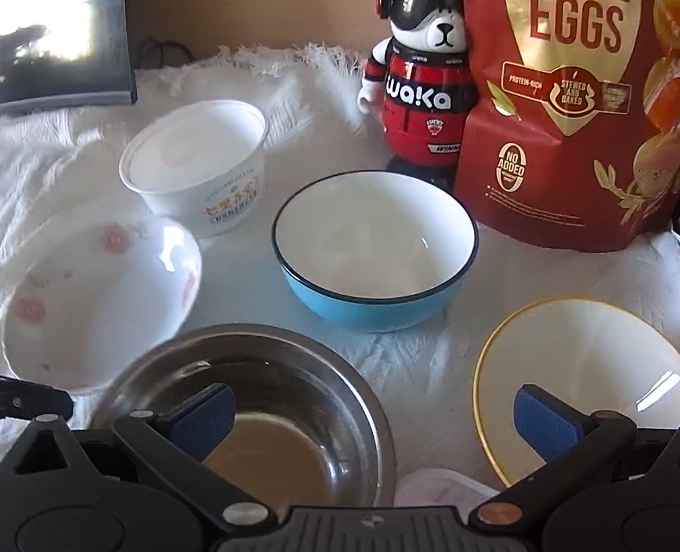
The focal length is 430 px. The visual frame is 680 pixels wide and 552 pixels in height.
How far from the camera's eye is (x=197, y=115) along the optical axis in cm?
41.6

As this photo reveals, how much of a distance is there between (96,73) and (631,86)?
57.3 cm

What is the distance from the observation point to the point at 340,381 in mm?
230

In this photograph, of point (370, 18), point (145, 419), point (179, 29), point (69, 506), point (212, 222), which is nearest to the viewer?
point (69, 506)

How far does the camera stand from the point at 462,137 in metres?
0.36

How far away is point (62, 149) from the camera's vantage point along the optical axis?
44.8 centimetres

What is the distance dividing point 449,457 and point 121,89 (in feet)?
1.68

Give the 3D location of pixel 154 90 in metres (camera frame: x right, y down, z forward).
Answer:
(-0.238, -0.234, 0.475)

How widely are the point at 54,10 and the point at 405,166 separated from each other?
50.8cm

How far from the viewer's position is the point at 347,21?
43.5 centimetres

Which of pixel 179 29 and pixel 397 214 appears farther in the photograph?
pixel 179 29

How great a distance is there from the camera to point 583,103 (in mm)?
269

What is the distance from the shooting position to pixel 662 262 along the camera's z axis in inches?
13.37

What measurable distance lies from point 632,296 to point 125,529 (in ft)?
1.32

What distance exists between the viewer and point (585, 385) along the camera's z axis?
0.794 feet

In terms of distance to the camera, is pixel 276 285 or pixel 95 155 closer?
pixel 276 285

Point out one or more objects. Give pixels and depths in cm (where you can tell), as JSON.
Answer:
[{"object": "steel bowl", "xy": [276, 375], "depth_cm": 25.5}, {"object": "blue bowl", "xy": [374, 243], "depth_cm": 34.4}, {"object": "dark monitor", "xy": [21, 11]}, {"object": "red quail-egg bag", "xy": [588, 69], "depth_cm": 25.3}, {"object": "plate", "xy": [594, 370], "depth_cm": 24.0}]

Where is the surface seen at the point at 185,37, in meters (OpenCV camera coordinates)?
(-0.224, -0.338, 0.517)
